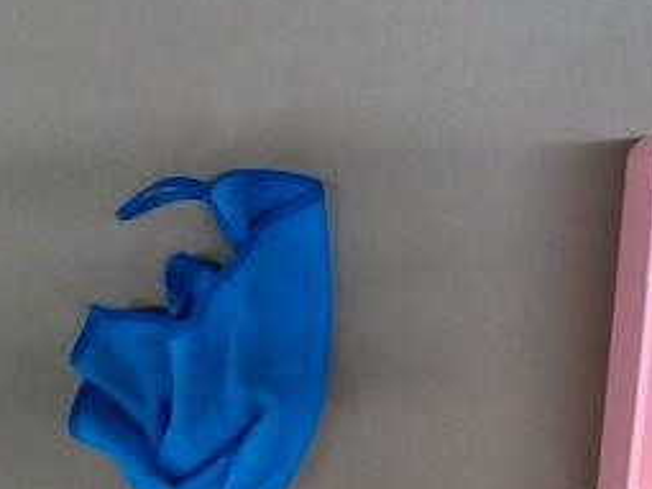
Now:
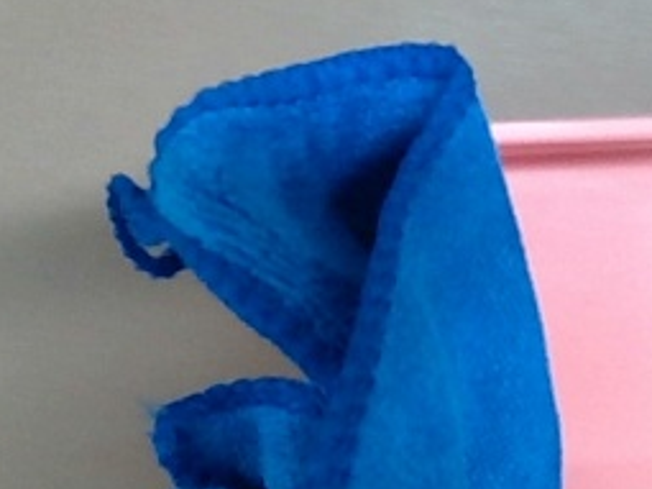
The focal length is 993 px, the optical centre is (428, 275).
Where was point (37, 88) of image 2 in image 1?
[395, 67]
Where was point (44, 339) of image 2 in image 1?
[374, 228]
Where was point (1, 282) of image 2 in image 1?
[352, 189]
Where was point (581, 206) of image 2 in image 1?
out of view
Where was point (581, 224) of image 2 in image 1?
out of view
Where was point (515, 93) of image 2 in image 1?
out of view
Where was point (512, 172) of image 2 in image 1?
out of view
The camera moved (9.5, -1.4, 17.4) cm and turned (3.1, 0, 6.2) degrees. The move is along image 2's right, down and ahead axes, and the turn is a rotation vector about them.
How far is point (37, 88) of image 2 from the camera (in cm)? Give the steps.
In image 1: (395, 67)
Lens distortion: small
With the camera's turn undone = (395, 67) rotated by (-3.1, 0, -6.2) degrees = (376, 127)
Shift in x = 376 - 37 = 339 px
Pixels from centre = 376 - 428 = -52 px
Depth = (focal length · move right - pixels from centre · move ahead) / shift = (993 · 9.5 - (-52) · 17.4) / 339 = (9433.5 - (-904.8)) / 339 = 10338.3 / 339 = 30.5 cm
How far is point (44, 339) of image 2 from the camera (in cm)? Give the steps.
In image 1: (374, 228)
Lens distortion: small
With the camera's turn undone = (374, 228) rotated by (-3.1, 0, -6.2) degrees = (372, 288)
Shift in x = 372 - 44 = 328 px
Pixels from centre = 372 - 428 = -56 px
Depth = (focal length · move right - pixels from centre · move ahead) / shift = (993 · 9.5 - (-56) · 17.4) / 328 = (9433.5 - (-974.4)) / 328 = 10407.9 / 328 = 31.7 cm
